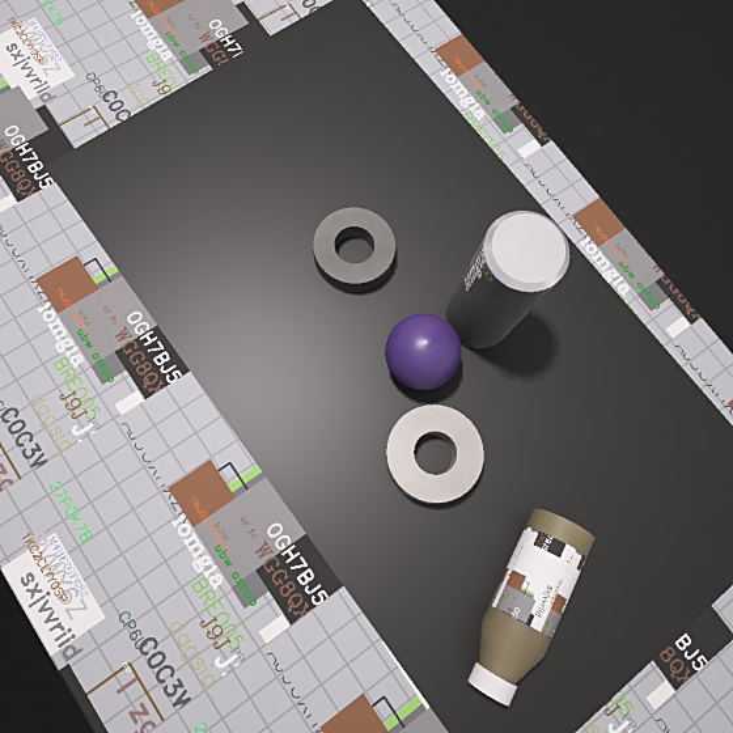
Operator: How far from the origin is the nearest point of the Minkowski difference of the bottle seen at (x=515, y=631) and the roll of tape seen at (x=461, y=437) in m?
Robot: 0.05
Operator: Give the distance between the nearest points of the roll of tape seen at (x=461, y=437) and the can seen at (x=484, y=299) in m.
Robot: 0.06
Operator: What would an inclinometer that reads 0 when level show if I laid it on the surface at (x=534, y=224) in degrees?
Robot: 0
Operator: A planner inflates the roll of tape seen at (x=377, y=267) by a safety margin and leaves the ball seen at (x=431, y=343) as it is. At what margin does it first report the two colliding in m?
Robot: 0.04
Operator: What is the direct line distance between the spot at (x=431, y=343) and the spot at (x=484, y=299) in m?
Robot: 0.05
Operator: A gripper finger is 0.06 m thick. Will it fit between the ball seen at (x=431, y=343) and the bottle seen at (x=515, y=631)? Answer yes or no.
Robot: Yes.
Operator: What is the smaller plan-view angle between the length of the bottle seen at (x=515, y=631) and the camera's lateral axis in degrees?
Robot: 61
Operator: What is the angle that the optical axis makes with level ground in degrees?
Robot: 76
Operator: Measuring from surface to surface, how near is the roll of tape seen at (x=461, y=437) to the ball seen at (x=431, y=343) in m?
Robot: 0.01
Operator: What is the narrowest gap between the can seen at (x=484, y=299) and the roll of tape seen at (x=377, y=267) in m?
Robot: 0.05
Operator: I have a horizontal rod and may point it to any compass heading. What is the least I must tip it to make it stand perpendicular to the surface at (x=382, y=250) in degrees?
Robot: 90
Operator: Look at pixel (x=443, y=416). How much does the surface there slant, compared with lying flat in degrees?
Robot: 0
